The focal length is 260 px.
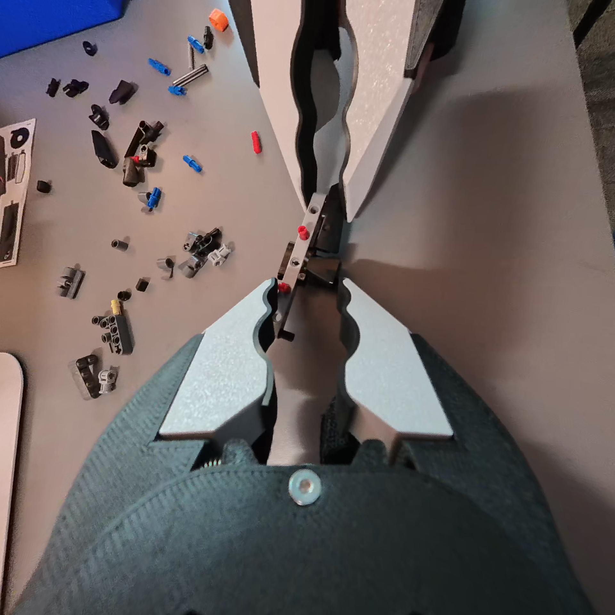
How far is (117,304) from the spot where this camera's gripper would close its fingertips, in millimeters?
149

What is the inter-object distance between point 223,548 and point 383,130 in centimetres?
14.2

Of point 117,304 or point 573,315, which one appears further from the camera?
point 117,304

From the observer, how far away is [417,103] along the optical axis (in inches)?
6.20

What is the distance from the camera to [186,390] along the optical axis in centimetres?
7.2

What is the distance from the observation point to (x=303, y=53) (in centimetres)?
11.3

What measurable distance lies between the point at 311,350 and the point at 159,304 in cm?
11.9

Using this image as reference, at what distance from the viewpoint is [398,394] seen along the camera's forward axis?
0.07 m

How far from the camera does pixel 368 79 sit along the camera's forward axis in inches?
4.02

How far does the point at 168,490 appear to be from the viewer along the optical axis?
0.160 ft

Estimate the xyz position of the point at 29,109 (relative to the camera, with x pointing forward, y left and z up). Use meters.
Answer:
(0.260, 0.280, 0.200)

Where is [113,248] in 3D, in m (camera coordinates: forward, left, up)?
(0.207, 0.156, 0.047)

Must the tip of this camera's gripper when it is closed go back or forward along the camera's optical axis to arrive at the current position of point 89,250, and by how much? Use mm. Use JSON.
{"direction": "forward", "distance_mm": 62}

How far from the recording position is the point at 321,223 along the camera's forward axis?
5.74 inches

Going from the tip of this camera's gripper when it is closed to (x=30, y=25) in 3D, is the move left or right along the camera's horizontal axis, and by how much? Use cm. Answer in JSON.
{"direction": "left", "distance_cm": 26.7}

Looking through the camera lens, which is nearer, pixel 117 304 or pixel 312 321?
pixel 312 321

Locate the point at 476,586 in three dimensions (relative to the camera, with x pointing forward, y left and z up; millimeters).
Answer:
(38, -25, -41)

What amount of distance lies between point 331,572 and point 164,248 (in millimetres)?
208

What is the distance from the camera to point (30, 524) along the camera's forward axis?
19.2 centimetres

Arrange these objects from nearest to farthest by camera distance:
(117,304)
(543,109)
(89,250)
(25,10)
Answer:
1. (543,109)
2. (117,304)
3. (89,250)
4. (25,10)

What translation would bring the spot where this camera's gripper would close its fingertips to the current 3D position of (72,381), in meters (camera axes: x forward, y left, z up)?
(0.049, 0.183, -0.073)

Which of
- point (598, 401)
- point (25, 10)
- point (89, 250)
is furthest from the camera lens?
point (25, 10)

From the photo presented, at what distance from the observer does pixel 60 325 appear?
0.21 meters

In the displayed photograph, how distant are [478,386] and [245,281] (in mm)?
147

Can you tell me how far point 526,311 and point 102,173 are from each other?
32.3cm

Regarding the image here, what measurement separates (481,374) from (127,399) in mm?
226

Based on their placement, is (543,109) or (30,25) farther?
(30,25)
